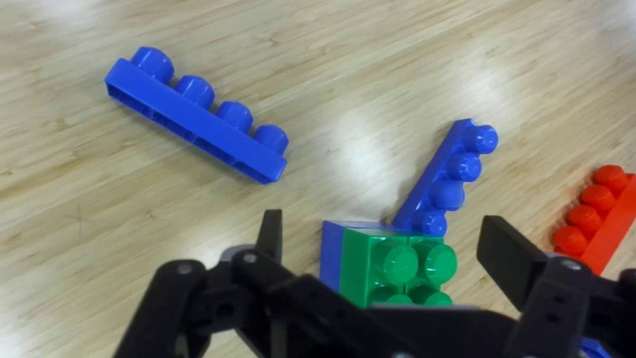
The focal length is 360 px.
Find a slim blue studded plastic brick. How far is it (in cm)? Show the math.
Pixel: (436, 197)
Endpoints: (427, 166), (463, 188)
Size in pixels = √((463 - 427)² + (188 - 166)²) = 42 px
True size ≈ 3.8 cm
Depth = focal length × true size / size in pixels = 360 × 3.8 / 42 = 32.6 cm
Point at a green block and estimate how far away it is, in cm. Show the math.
Pixel: (396, 265)
Endpoints: (341, 265), (453, 274)
Size in pixels = √((453 - 341)² + (274 - 265)²) = 112 px
True size ≈ 7.8 cm
Depth = focal length × true size / size in pixels = 360 × 7.8 / 112 = 25.1 cm
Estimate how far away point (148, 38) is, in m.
0.259
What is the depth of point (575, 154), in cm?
43.7
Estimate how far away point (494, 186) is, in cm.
38.9
